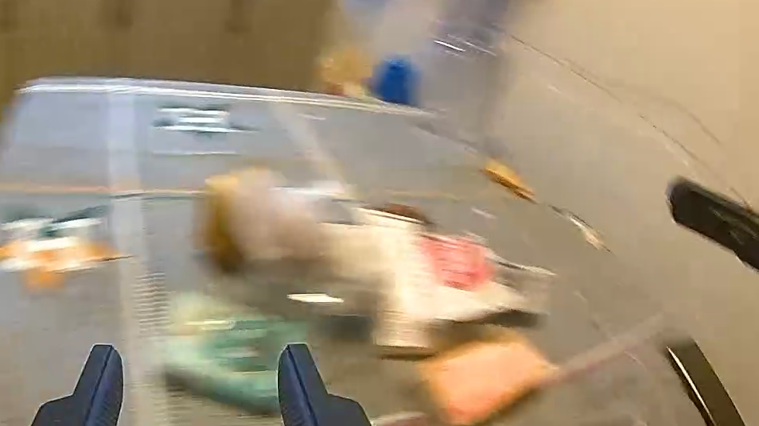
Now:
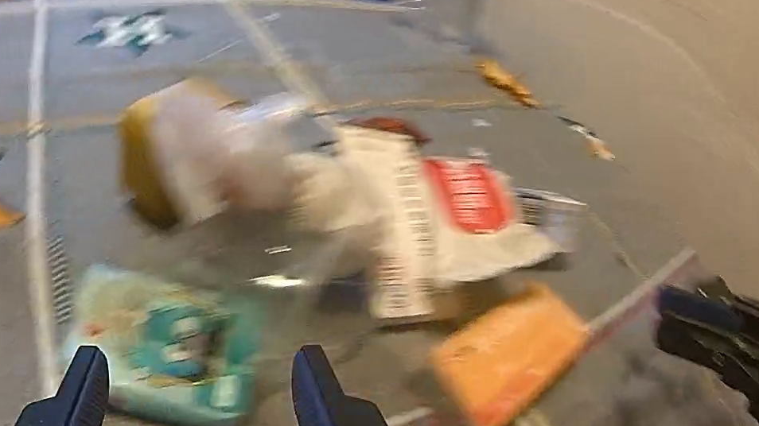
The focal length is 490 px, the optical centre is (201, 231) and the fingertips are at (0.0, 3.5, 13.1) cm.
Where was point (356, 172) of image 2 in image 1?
[370, 240]
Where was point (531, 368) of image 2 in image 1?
[497, 385]
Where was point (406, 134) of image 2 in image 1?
[412, 217]
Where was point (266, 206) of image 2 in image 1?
[304, 257]
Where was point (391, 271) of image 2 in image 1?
[394, 313]
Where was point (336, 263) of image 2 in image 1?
[354, 301]
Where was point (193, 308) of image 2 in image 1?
[249, 324]
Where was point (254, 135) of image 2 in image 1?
[299, 208]
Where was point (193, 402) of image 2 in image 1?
[250, 384]
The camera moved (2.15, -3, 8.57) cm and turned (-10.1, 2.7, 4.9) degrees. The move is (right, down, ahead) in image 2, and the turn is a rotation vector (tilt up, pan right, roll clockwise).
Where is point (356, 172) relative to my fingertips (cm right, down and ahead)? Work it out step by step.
Same point in image 1: (370, 240)
Lens distortion: small
Without the rotation = (370, 240) rotated by (10.1, -2.7, -4.9) degrees = (343, 140)
Parallax in y = 140 - 172 = -32 px
Pixels from centre = 140 - 231 = -91 px
Depth = (focal length * move down - pixels from centre * move ahead) / parallax = (490 * (-3) - (-91) * 8.57) / (-32) = (-1470 - (-779.87)) / (-32) = -690.13 / (-32) = 21.6 cm
Right of the camera ≈ 7.1 cm
Down from the camera ≈ -2.7 cm
From the fingertips = (right, down, depth) - fingertips = (7.1, -2.7, 21.6) - (0.0, 3.5, 13.1) = (7.1, -6.2, 8.5) cm
Between the fingers? no
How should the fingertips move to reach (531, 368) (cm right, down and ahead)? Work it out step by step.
Same point in image 1: (497, 385)
Lens distortion: significant, but it mostly cancels in the depth
Without the rotation = (497, 385) rotated by (10.1, -2.7, -4.9) degrees = (465, 269)
Parallax in y = 269 - 368 = -99 px
Pixels from centre = 269 - 231 = 38 px
Depth = (focal length * move down - pixels from centre * move ahead) / parallax = (490 * (-3) - 38 * 8.57) / (-99) = (-1470 - 325.66) / (-99) = -1795.66 / (-99) = 18.1 cm
Right of the camera ≈ 15.1 cm
Down from the camera ≈ 6.3 cm
From the fingertips = (right, down, depth) - fingertips = (15.1, 6.3, 18.1) - (0.0, 3.5, 13.1) = (15.1, 2.8, 5.0) cm
Between the fingers? no
